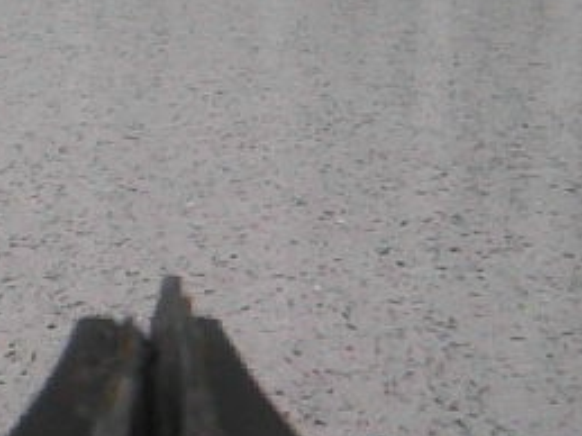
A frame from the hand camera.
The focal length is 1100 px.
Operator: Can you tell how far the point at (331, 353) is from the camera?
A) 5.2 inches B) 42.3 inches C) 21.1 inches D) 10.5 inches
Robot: D) 10.5 inches
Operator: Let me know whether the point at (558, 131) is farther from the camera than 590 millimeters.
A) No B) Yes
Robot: A) No
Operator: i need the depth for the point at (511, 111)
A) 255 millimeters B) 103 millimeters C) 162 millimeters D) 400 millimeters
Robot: D) 400 millimeters
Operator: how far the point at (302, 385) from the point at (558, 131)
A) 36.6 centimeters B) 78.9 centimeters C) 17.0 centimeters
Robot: C) 17.0 centimeters
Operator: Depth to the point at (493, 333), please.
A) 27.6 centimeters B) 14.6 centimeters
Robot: A) 27.6 centimeters
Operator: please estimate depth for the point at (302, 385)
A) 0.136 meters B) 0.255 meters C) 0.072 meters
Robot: B) 0.255 meters
